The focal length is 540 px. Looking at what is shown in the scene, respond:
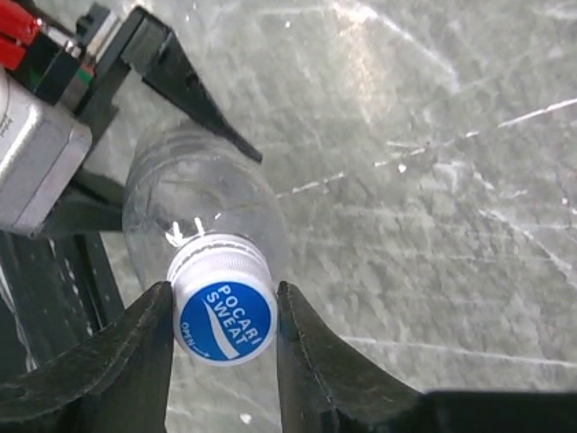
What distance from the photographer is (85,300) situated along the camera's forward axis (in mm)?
459

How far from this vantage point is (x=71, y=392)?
2.88 inches

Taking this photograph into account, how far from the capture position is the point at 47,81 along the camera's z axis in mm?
152

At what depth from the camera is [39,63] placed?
150 mm

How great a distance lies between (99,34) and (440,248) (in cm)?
31.2

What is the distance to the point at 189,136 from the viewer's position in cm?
25.3

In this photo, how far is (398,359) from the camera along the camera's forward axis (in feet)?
1.44

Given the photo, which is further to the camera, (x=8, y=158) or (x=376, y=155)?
(x=376, y=155)

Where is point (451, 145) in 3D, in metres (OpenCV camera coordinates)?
(0.124, -0.054, 0.424)

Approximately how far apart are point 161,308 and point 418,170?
0.34 m

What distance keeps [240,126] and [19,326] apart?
0.872ft

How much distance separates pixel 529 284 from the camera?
427 millimetres

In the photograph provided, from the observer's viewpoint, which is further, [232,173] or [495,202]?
[495,202]

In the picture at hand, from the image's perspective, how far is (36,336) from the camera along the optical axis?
0.46 meters

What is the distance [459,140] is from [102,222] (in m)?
0.28

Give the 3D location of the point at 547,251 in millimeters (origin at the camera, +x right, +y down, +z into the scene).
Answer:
(196, 27, 424)

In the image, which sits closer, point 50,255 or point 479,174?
point 479,174

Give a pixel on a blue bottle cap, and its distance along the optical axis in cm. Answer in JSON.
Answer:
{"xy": [222, 319], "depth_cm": 14.1}
